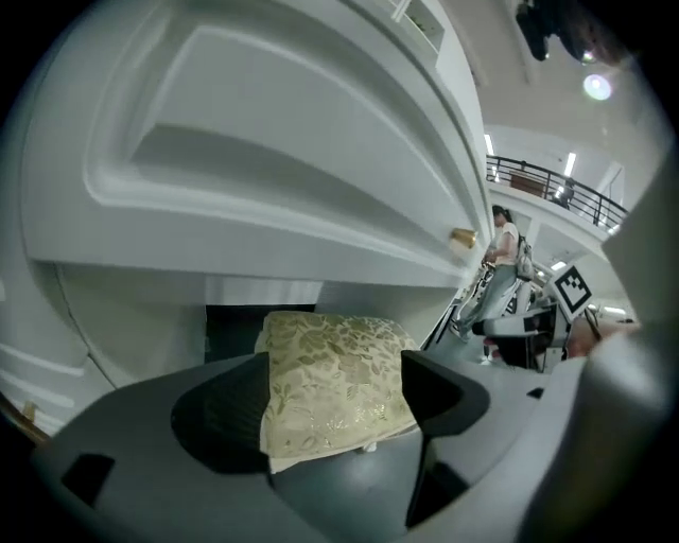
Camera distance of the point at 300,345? I'd estimate 23.9 centimetres.
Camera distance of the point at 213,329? I'd estimate 61.4 centimetres.
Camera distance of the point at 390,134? I'd estimate 6.3 centimetres.
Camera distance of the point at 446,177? I'd estimate 10.6 centimetres.
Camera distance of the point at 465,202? I'd estimate 14.5 centimetres.
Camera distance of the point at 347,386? I'd estimate 19.7 centimetres.
